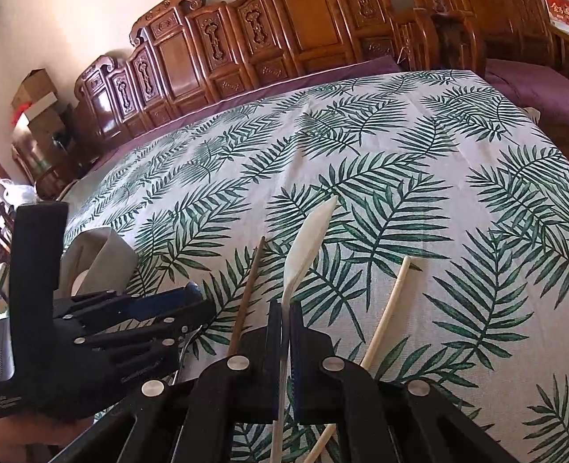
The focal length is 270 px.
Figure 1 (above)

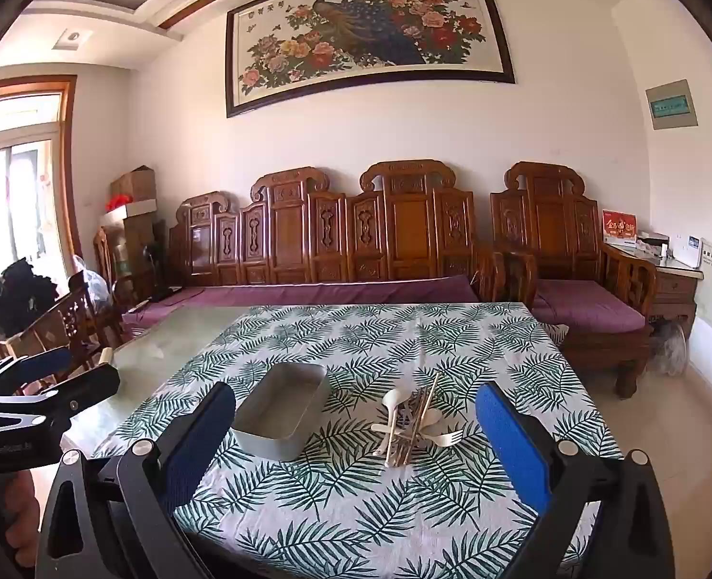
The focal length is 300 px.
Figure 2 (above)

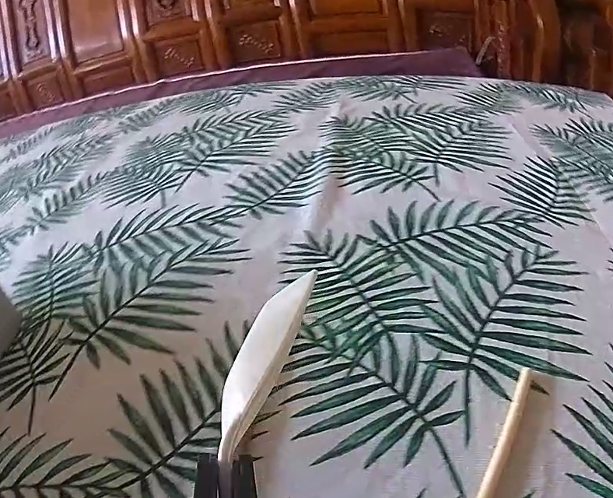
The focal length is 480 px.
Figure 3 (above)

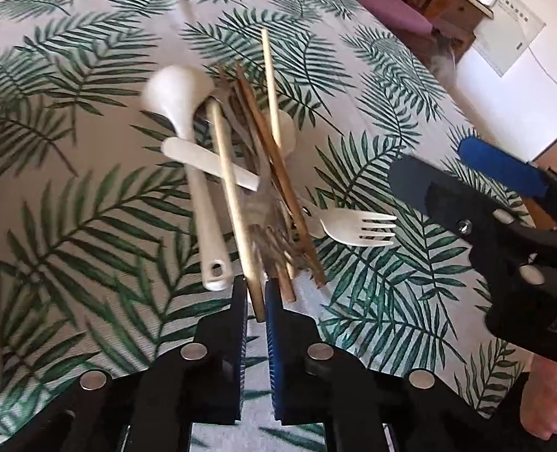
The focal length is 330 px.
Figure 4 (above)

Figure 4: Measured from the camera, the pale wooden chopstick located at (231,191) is sixteen centimetres away.
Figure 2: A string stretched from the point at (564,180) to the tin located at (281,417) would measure one hundred seventy-three centimetres.
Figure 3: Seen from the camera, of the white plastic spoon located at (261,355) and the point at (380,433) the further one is the point at (380,433).
